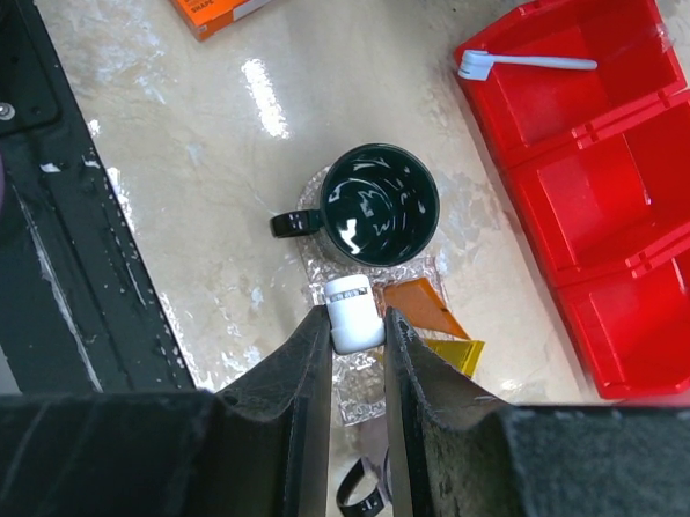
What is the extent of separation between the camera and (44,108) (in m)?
0.355

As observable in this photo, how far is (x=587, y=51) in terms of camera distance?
1.541ft

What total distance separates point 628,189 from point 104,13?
523mm

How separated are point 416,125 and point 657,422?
42.2 centimetres

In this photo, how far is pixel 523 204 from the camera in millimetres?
415

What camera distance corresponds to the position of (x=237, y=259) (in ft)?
1.269

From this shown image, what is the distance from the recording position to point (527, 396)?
0.438 m

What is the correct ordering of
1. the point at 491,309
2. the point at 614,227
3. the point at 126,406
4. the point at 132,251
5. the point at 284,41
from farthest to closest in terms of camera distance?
the point at 614,227, the point at 491,309, the point at 284,41, the point at 132,251, the point at 126,406

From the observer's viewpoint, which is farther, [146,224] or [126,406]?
[146,224]

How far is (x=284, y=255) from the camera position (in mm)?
395

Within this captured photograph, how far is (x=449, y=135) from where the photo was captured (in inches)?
17.12

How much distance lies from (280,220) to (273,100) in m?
0.136

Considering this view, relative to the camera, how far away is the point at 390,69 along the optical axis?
1.396 ft

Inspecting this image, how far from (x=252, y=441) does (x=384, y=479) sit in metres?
0.309

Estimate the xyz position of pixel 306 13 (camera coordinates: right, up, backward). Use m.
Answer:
(-0.035, 0.221, -0.411)

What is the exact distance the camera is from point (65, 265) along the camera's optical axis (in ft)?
1.163

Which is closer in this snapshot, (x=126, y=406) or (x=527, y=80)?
(x=126, y=406)

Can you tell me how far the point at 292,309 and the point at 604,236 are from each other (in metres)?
0.332

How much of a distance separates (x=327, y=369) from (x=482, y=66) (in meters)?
0.370

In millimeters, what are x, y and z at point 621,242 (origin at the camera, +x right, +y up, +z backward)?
(269, 16, -430)

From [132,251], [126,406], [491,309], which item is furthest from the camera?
[491,309]

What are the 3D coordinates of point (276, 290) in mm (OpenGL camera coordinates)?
(-59, -28, -392)

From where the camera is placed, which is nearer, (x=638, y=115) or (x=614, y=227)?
(x=638, y=115)
